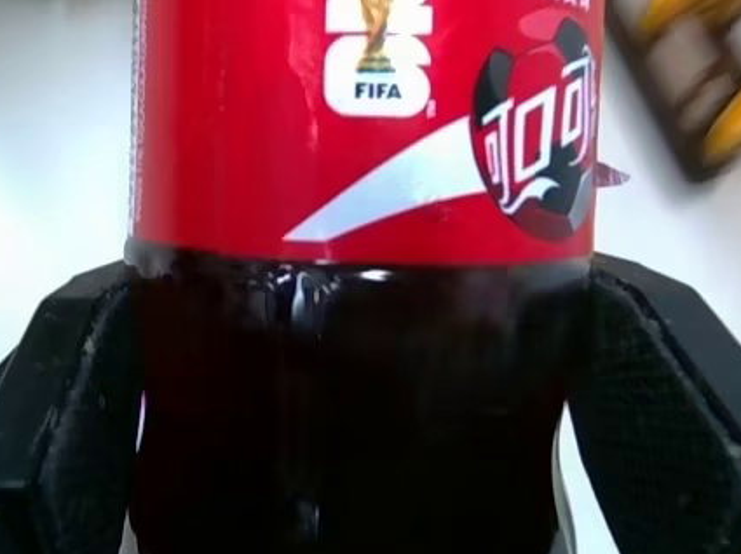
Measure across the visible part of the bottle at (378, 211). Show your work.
Physical size ~ 5.4 cm
Endpoints: (132, 200), (592, 221)
Size in pixels = sqrt((592 - 132)**2 + (221 - 200)**2) = 460 px
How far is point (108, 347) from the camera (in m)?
0.075
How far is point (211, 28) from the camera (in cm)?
7.3
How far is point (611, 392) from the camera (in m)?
0.078
